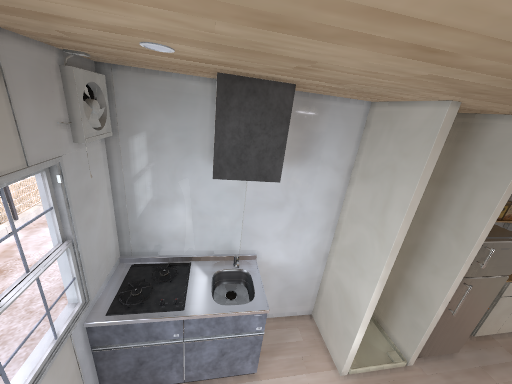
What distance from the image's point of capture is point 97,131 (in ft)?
4.28

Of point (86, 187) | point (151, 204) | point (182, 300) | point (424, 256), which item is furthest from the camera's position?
point (424, 256)

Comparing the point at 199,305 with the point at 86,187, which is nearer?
the point at 86,187

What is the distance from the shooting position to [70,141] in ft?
3.77

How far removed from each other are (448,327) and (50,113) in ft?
11.26

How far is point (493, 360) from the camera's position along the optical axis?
2310 mm

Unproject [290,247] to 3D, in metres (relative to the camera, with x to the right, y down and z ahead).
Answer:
(0.345, 0.554, 2.155)

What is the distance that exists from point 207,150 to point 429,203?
205.2cm

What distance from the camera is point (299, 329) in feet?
7.84

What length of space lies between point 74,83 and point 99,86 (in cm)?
25.0

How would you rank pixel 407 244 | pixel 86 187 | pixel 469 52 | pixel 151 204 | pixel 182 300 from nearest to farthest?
pixel 469 52, pixel 86 187, pixel 182 300, pixel 151 204, pixel 407 244

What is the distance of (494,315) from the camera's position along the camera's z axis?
2.44 metres

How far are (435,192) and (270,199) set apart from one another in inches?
58.78

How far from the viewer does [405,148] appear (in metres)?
1.42

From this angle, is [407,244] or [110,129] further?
[407,244]

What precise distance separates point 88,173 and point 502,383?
4040 mm

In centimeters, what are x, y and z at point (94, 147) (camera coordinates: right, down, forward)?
(-103.8, -28.6, 138.7)

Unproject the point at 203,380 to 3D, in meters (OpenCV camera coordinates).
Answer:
(-0.450, 1.615, 1.849)

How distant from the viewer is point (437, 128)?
122.5cm

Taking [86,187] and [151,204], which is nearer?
[86,187]

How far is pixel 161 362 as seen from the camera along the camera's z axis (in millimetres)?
1601

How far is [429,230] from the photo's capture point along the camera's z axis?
1.99m

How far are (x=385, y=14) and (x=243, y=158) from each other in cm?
104.7
